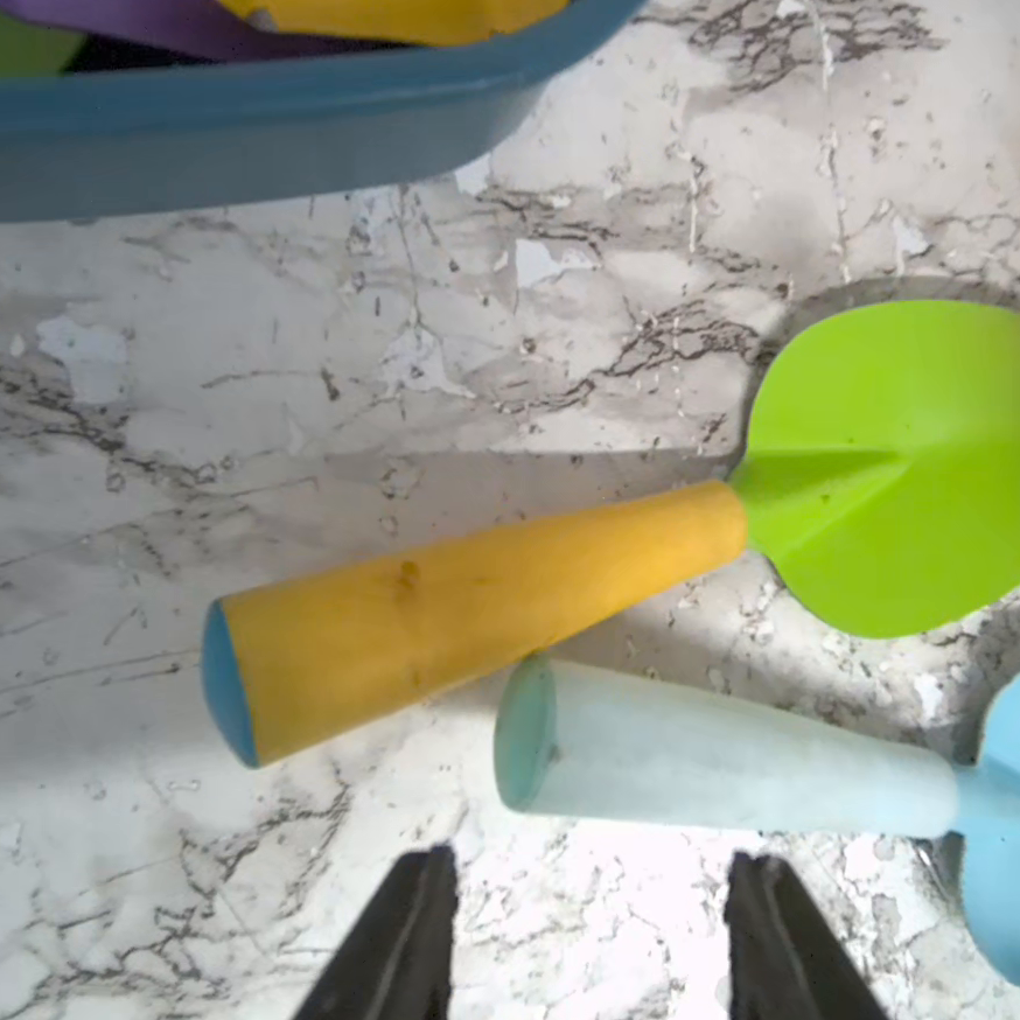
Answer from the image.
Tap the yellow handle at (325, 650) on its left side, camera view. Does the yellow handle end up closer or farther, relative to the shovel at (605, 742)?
closer
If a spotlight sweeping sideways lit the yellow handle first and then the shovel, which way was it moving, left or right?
right
